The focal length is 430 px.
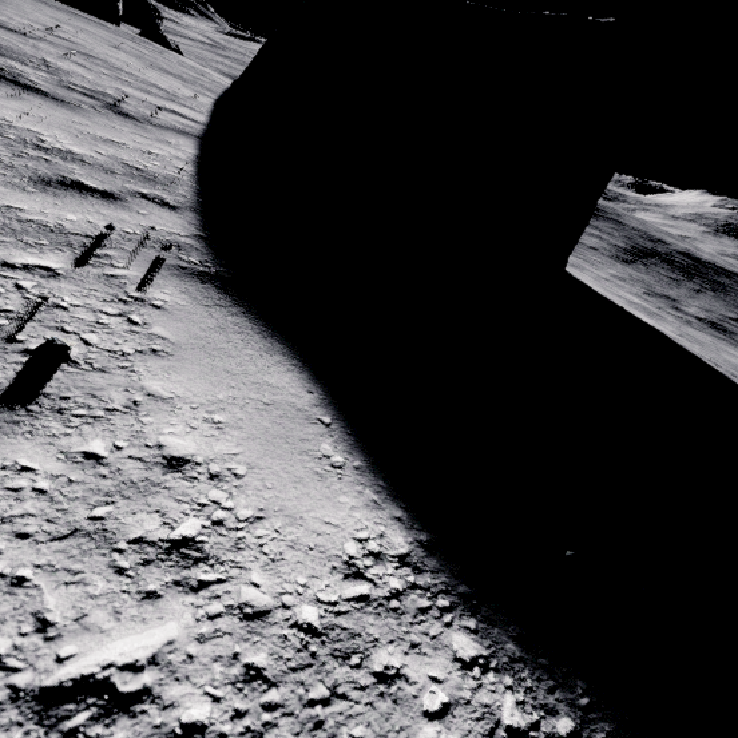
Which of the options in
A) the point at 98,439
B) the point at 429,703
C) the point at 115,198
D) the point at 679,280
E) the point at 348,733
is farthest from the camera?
the point at 679,280

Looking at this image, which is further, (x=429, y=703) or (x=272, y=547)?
(x=272, y=547)

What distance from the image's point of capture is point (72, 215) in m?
2.23

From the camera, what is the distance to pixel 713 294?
43.7 m

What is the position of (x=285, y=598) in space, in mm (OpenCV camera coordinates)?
(-178, 493, 899)

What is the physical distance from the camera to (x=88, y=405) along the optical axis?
119 cm

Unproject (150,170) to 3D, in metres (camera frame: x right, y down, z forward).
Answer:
(-1.62, -1.47, 3.37)

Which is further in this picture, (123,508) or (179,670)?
(123,508)

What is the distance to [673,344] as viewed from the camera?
377 inches

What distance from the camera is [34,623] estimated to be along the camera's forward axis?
72cm

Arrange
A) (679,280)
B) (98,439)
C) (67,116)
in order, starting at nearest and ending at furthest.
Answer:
(98,439), (67,116), (679,280)

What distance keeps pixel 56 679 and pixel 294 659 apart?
0.38 m

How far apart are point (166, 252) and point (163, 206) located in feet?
3.03

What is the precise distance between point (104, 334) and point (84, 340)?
7 cm

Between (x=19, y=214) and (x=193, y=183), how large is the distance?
1.63 m

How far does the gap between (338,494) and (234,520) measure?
30 cm

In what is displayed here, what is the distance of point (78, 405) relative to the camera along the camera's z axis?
118 centimetres

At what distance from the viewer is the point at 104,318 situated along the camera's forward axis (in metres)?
1.58

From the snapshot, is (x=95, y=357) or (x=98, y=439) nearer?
(x=98, y=439)

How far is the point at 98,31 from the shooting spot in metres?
11.3

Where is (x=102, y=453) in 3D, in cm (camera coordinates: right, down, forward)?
(-65, 21, 107)

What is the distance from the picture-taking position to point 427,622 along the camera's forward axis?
37.6 inches

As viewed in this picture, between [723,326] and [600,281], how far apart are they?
621 inches
